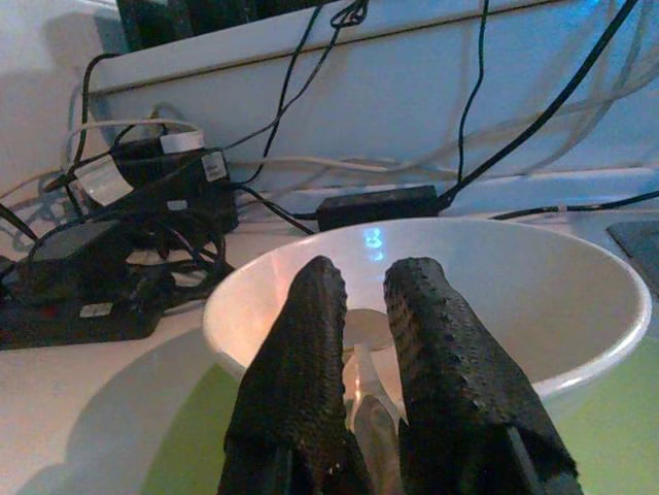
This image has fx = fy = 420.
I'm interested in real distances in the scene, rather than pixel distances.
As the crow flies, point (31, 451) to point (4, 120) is 45.1 cm.
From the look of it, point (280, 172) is 52.7 cm from the camera.
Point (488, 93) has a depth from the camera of 40.3 cm.
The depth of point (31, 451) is 21.6 cm.
